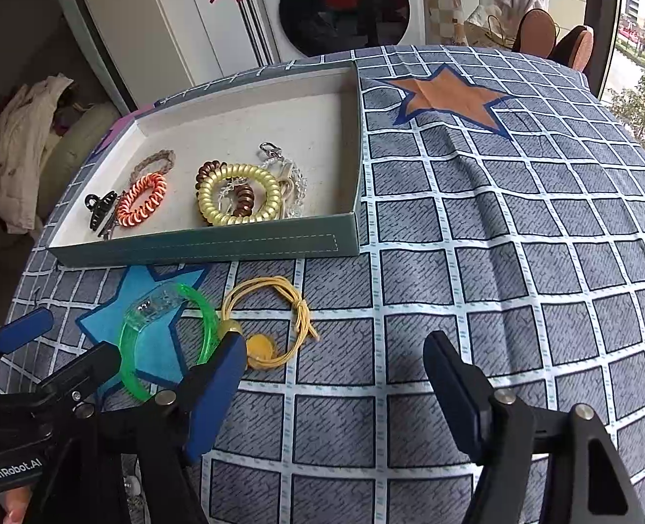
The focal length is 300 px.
farther from camera: the surface at x=293, y=55 than the table at x=490, y=218? Yes or no? Answer: yes
Estimate the camera's range to the surface at x=149, y=348. Use centimetres. Number only. Answer: 16.3
How far into the scene is the surface at x=138, y=472, counting from the camera in centimetres? Number only. Answer: 11.6
Can you measure the surface at x=138, y=472 to the table at x=490, y=218 in centimetres? Number only. Answer: 25.6
What's the range from the camera to the surface at x=137, y=338 in centimetres? Number only. Answer: 16.8
What's the 3D distance the surface at x=475, y=173 to the surface at x=101, y=309 in centimetres? Number only. Answer: 29.2
Tell which is farther away: the surface at x=101, y=309 or the surface at x=243, y=489. Answer: surface at x=101, y=309
